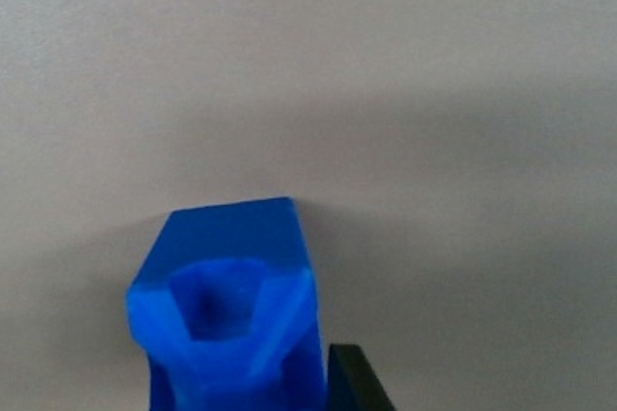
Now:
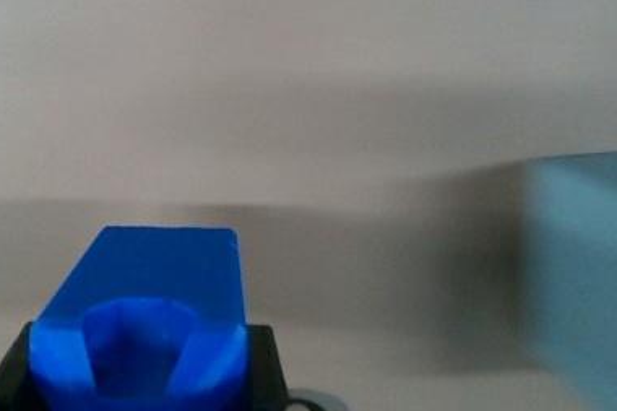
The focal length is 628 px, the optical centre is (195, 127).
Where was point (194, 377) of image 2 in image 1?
moved
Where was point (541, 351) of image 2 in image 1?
out of view
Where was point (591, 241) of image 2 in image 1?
out of view
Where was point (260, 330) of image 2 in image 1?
on the gripper
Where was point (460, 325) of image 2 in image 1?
out of view
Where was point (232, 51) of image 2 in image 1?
[509, 6]
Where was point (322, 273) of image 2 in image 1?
out of view
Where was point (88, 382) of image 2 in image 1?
moved
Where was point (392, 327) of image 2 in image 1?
out of view
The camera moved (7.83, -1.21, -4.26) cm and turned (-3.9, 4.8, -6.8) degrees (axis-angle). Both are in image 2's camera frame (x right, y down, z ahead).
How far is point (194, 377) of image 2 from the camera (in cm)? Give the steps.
In image 1: it moved, so can't triangulate
Estimated depth ≈ 12.9 cm
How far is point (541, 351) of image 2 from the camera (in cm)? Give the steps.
In image 1: out of view, so can't triangulate
Estimated depth ≈ 27.4 cm
